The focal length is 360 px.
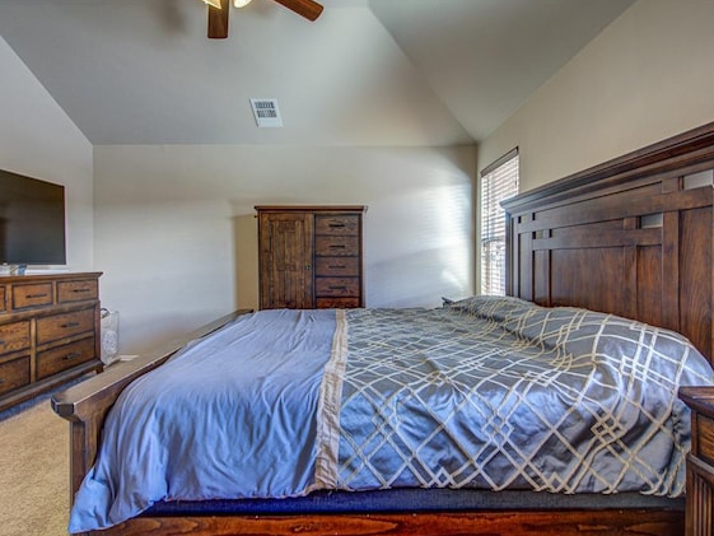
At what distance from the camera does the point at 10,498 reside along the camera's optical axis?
1.71 meters

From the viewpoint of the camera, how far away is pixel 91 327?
3258 mm

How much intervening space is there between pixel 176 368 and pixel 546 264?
2104 mm

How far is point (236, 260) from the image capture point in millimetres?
4005

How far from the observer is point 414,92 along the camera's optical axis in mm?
3381

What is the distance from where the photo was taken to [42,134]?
3383 millimetres

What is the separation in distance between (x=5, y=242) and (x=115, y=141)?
1666 mm

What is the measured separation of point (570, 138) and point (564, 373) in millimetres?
1643

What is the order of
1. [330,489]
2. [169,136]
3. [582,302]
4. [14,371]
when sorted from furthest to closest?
[169,136] > [14,371] > [582,302] > [330,489]

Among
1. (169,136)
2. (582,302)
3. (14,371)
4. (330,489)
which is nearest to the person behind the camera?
(330,489)

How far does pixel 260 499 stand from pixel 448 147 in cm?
377

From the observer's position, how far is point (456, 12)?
7.62ft

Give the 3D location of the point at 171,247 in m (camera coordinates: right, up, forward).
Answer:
(-2.08, 0.23, 4.00)

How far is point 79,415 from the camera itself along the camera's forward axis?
3.38 feet

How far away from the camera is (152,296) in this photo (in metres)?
4.02

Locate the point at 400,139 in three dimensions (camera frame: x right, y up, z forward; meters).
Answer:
(0.47, 1.40, 3.89)

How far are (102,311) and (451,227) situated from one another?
3.94 m

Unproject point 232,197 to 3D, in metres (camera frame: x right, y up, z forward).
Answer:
(-1.39, 0.78, 3.99)

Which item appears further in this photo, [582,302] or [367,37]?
[367,37]

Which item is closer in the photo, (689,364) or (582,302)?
(689,364)

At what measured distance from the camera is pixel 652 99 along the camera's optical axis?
62.8 inches

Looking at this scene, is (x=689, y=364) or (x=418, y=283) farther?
(x=418, y=283)

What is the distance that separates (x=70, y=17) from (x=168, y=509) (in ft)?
11.9
